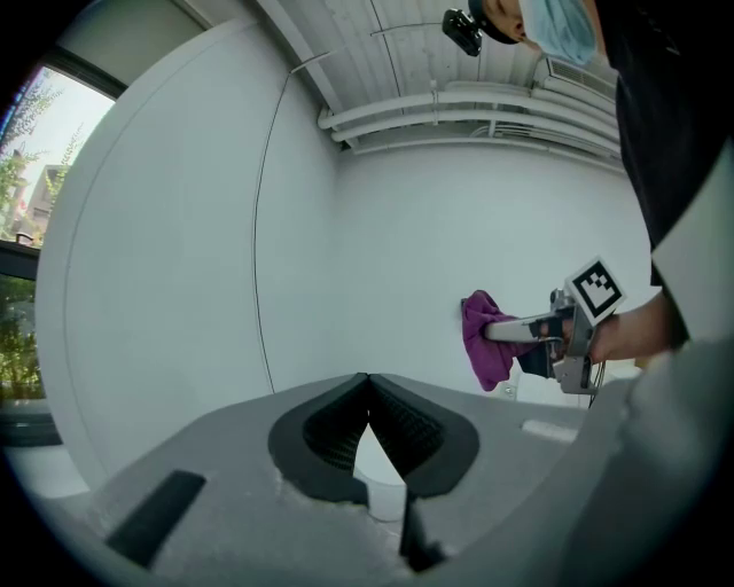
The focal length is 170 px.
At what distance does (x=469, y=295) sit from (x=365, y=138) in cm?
175.1

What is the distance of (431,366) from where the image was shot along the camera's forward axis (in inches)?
45.75

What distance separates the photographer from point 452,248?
1.156 meters

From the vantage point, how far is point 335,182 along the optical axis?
1.457 meters

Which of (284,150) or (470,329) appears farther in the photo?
(284,150)

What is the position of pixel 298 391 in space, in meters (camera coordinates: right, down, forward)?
(-0.036, 0.054, 0.082)

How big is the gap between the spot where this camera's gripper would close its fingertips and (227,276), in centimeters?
77.1

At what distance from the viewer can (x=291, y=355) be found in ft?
3.142

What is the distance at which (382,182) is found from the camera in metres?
1.354

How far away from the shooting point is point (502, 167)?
1.026 meters

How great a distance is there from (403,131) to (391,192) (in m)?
0.717

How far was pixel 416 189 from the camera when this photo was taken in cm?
125.5

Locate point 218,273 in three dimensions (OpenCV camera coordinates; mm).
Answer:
(-586, -72, 565)

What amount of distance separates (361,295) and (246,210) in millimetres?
959

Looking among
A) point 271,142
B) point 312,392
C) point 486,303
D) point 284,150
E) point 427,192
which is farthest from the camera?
point 427,192

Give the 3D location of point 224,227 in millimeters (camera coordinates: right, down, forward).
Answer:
(-585, -264, 574)

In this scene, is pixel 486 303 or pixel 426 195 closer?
pixel 486 303

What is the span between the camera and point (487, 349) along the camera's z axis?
8.63 inches

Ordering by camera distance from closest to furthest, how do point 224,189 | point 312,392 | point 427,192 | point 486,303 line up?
point 312,392, point 486,303, point 224,189, point 427,192

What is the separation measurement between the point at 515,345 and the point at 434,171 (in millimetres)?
1518

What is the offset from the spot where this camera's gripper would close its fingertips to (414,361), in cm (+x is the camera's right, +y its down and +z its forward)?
(34.6, 46.5, 109.4)

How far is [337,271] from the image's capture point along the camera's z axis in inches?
56.72

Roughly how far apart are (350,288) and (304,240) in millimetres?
522

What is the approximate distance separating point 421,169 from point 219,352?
1796 mm

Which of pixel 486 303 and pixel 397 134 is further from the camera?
pixel 397 134

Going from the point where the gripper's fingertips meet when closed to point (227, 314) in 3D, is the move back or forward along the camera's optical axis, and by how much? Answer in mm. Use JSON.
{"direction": "forward", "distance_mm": 491}

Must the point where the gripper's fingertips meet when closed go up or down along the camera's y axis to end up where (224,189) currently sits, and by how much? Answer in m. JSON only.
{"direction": "up", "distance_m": 0.481}
